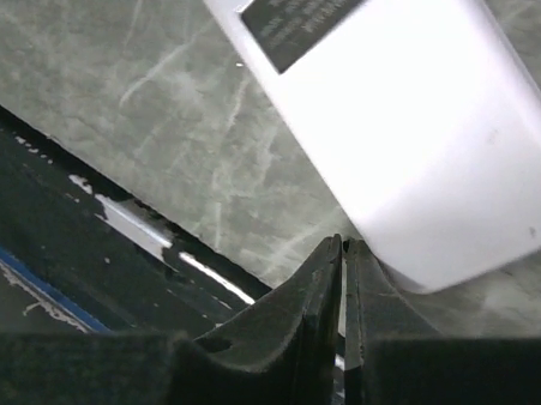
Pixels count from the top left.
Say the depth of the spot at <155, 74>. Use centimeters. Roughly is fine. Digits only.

17

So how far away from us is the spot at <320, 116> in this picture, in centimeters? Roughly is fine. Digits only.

12

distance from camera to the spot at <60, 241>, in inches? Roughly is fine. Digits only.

9

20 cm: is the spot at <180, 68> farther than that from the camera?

no

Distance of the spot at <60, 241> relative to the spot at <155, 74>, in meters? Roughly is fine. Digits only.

0.09

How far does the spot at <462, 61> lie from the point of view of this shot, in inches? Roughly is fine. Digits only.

4

